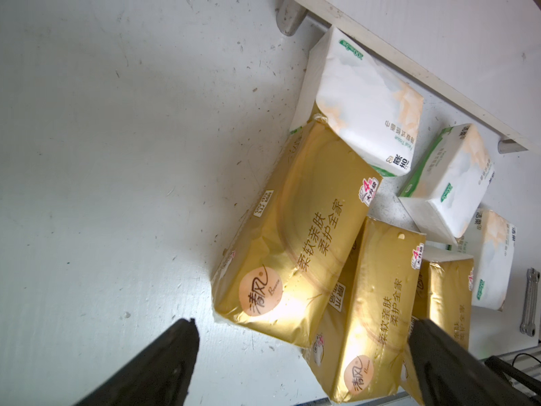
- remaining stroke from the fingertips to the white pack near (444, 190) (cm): 19
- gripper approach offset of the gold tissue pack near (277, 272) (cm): 6
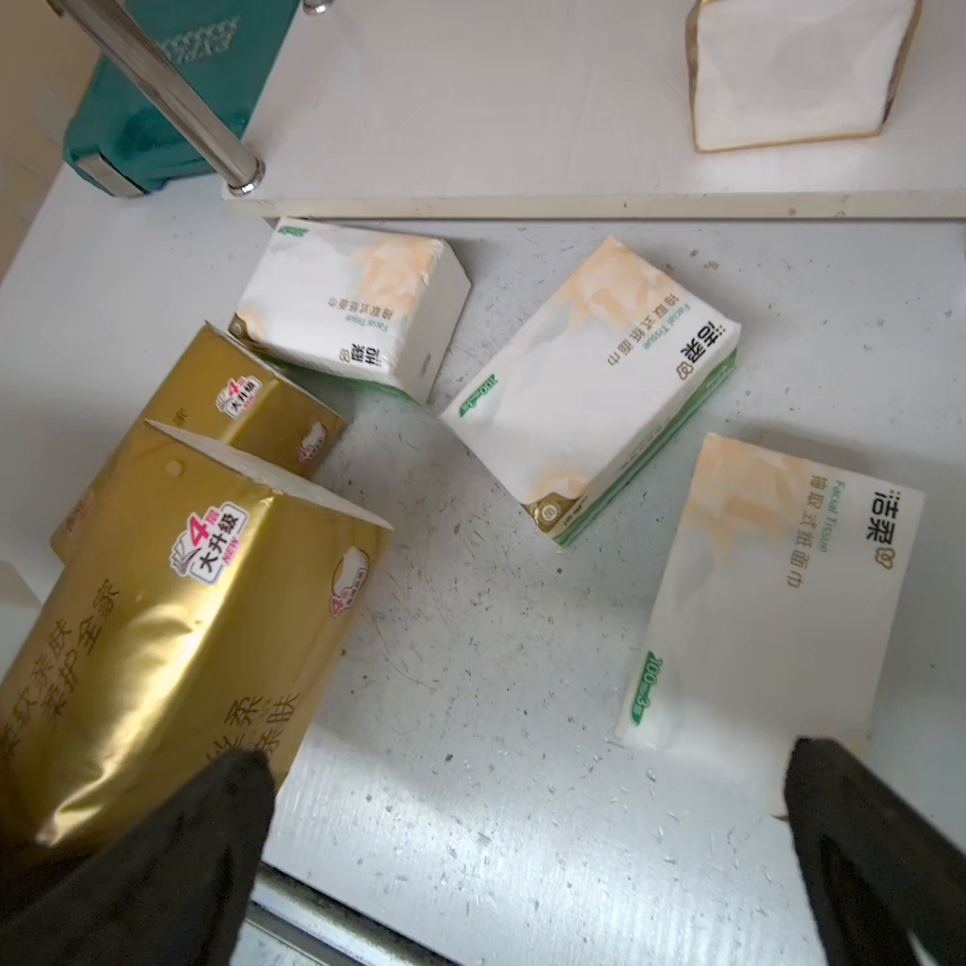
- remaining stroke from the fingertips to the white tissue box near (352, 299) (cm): 28
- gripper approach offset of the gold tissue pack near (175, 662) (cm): 6
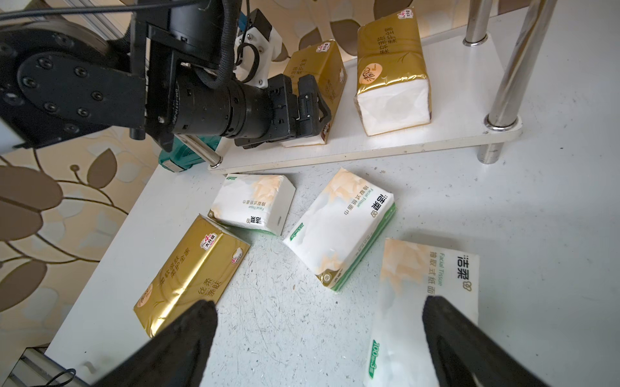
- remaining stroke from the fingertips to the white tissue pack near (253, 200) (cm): 25
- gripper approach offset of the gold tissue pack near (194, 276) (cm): 17
